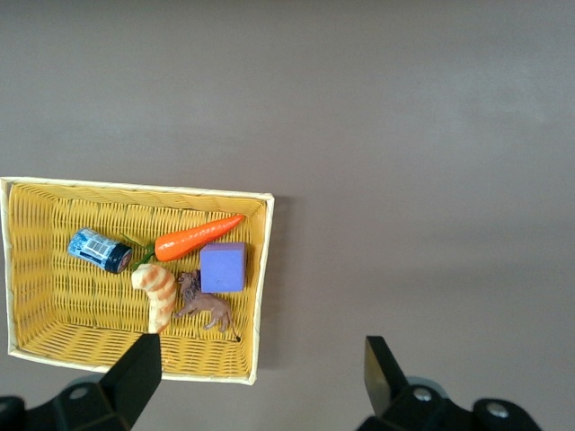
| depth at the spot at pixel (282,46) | 51.0 centimeters |
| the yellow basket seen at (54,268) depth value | 57.0 centimeters |
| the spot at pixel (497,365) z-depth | 57.7 centimeters |
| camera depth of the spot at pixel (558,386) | 57.8 centimeters |
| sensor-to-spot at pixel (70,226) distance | 55.8 centimeters |
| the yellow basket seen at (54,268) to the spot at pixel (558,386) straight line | 86.3 centimeters |
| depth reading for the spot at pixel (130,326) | 58.3 centimeters |
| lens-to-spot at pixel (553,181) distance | 52.8 centimeters |
